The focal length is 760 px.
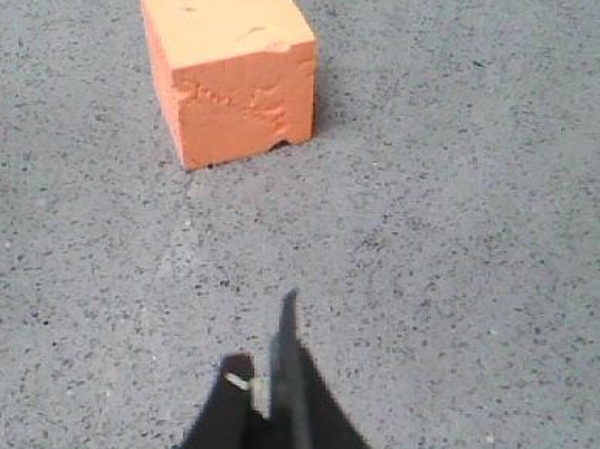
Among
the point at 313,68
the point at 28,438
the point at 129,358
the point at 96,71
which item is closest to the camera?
the point at 28,438

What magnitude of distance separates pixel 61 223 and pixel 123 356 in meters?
0.074

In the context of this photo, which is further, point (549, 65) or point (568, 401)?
point (549, 65)

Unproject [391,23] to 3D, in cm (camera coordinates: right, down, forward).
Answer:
(5.0, -11.1, 42.3)

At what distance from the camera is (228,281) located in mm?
309

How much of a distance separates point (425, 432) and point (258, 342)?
6.8 cm

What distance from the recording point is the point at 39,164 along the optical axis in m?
0.347

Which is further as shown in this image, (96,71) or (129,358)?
(96,71)

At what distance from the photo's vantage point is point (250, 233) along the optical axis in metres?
0.325

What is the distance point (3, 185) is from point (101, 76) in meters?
0.083

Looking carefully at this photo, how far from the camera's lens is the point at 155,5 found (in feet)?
1.072

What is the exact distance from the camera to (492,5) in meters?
0.435

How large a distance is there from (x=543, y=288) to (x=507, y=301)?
16mm

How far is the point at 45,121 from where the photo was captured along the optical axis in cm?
36.6

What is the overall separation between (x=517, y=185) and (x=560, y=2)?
150mm

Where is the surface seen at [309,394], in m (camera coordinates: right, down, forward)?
(0.001, 0.021, 0.098)

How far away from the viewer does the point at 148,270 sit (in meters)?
0.311

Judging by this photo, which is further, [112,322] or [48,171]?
[48,171]

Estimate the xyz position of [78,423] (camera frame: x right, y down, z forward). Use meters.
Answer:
(-0.078, 0.070, 0.268)

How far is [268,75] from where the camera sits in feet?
1.053

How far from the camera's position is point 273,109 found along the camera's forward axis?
0.337m

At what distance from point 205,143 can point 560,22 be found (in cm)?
21.7

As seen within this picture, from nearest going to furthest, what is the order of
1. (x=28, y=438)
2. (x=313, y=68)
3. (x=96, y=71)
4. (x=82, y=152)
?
(x=28, y=438), (x=313, y=68), (x=82, y=152), (x=96, y=71)
